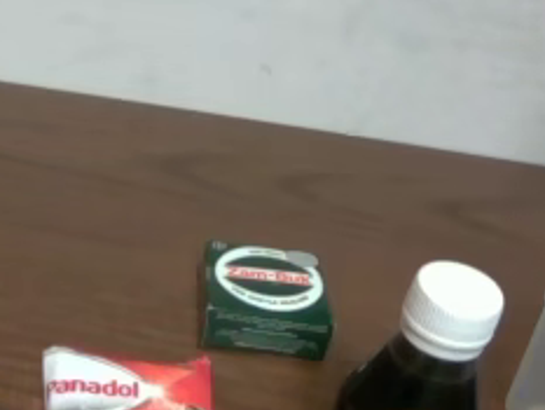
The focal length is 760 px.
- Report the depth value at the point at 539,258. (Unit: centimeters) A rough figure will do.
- 51 cm
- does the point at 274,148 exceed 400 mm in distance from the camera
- yes
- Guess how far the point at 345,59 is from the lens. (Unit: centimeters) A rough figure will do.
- 60 cm
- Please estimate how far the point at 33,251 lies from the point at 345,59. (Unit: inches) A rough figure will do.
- 12 in
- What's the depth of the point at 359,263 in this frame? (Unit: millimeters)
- 465 mm
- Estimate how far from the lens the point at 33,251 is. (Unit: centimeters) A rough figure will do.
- 41 cm
